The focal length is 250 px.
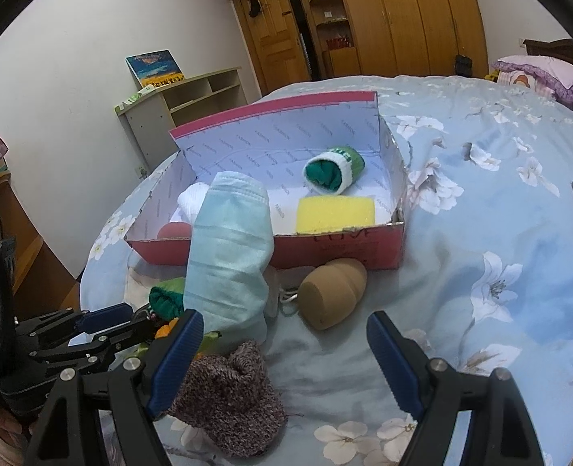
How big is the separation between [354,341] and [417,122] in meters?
0.35

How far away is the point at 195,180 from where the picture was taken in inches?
14.21

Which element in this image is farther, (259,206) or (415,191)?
(415,191)

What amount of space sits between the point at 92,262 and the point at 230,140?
0.29 meters

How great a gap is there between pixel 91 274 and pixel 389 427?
16.00 inches

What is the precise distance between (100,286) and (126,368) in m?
0.28

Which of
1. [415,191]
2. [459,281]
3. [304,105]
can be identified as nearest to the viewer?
[459,281]

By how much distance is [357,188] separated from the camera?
9.98 inches

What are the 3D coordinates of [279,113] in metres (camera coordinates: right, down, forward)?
(-0.007, -0.139, 0.266)

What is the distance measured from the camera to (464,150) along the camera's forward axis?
243 mm

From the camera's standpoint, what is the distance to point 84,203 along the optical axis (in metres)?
1.07

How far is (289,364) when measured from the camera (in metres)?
0.16

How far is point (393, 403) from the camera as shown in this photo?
0.403 ft

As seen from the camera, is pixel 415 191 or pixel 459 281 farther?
pixel 415 191

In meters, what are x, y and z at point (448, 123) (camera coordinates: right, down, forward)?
(0.307, -0.212, 0.364)

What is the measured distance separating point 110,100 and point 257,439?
177.9 cm

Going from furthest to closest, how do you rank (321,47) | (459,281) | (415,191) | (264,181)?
1. (321,47)
2. (264,181)
3. (415,191)
4. (459,281)

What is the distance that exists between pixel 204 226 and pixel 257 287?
0.06 m

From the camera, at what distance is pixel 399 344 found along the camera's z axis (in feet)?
0.26

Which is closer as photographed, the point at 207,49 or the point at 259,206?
the point at 259,206

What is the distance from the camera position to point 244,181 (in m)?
0.16

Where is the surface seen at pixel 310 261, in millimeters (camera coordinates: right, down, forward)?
(19, 22, 191)

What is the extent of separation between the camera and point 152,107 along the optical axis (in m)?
1.18
